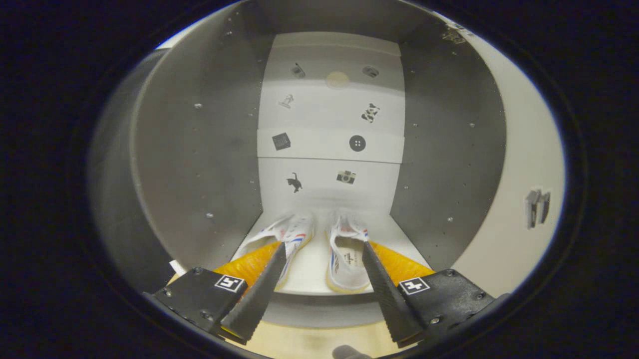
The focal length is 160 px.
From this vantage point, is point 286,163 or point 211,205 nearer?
point 211,205

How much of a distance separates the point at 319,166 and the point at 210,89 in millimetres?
288

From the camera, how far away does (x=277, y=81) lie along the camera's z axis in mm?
294

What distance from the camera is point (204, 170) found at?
171mm

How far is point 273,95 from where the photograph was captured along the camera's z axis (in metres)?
0.306

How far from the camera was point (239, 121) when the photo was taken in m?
0.244

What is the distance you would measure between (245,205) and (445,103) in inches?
17.56

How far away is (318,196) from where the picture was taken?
386 millimetres

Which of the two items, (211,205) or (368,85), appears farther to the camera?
(368,85)

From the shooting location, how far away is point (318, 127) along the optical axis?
33.6cm

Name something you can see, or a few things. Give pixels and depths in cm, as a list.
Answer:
- back panel [329, 114]: 32.8 cm
- open shoe cabinet [199, 149]: 15.5 cm

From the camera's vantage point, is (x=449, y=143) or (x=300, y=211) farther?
(x=300, y=211)

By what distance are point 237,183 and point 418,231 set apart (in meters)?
0.373

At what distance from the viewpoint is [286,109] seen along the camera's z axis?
32.0 cm

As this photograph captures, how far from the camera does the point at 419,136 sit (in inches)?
11.29

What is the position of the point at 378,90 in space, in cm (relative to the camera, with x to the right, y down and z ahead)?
(13.0, -24.9, 31.0)

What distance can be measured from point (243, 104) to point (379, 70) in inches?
13.07

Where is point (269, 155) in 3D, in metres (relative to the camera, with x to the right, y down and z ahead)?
(-0.125, -0.067, 0.350)
